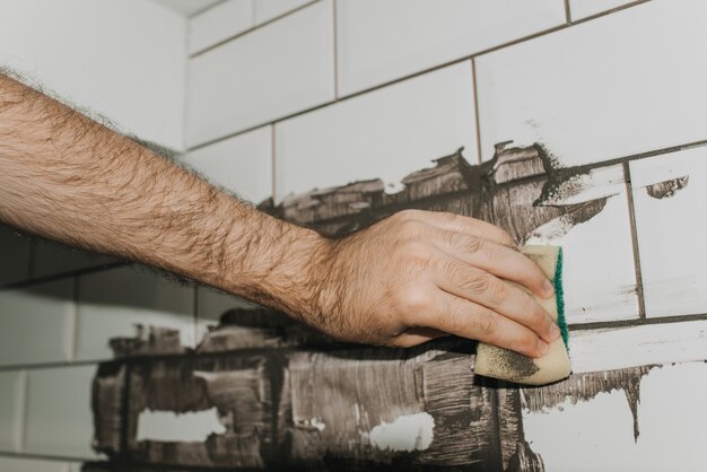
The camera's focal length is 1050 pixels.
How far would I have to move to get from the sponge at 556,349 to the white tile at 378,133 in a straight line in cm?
22.2 cm
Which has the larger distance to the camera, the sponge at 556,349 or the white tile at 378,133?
the white tile
